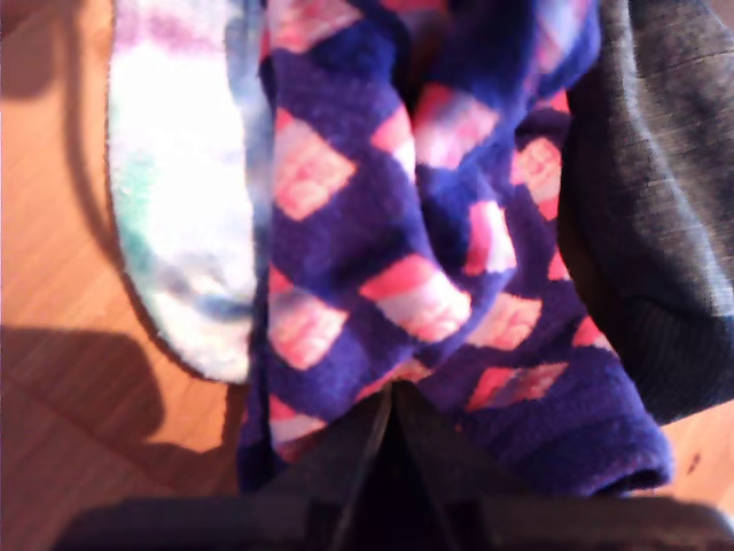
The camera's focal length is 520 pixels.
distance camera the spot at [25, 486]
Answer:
11.5 cm.
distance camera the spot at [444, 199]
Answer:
11.4 cm.
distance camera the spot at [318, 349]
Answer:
10.9 cm.
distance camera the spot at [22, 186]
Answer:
11.3 cm.
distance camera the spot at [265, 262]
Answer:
11.9 cm.
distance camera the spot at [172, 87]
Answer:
11.5 cm.
